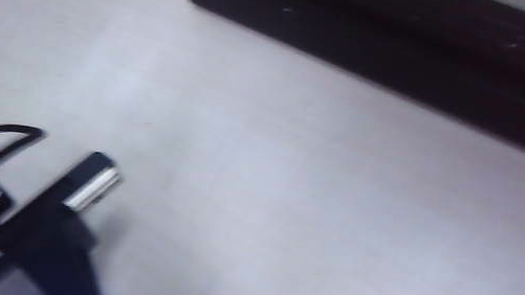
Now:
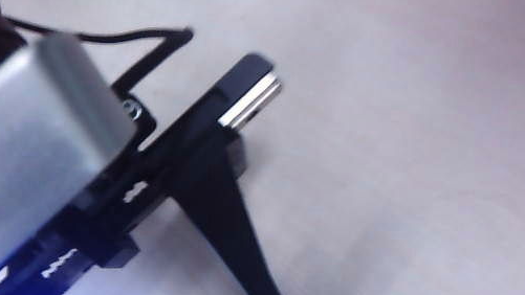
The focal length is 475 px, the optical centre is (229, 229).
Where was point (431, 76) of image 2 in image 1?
[303, 169]
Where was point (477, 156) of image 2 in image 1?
[341, 233]
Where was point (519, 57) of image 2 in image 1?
[368, 155]
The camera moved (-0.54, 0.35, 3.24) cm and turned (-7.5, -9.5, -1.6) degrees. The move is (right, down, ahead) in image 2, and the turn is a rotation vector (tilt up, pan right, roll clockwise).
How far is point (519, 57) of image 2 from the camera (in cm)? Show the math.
Same point in image 1: (368, 155)
Lens distortion: small
Corrected for the turn = (368, 155) rotated by (7.5, 9.5, 1.6) degrees = (468, 88)
Shift in x = 468 - 519 = -51 px
Pixels from centre = 468 - 229 = 239 px
Depth = (focal length × move right - pixels from centre × move ahead) / shift = (475 × (-0.54) - 239 × 3.24) / (-51) = (-256.5 - 774.36) / (-51) = -1030.86 / (-51) = 20.2 cm
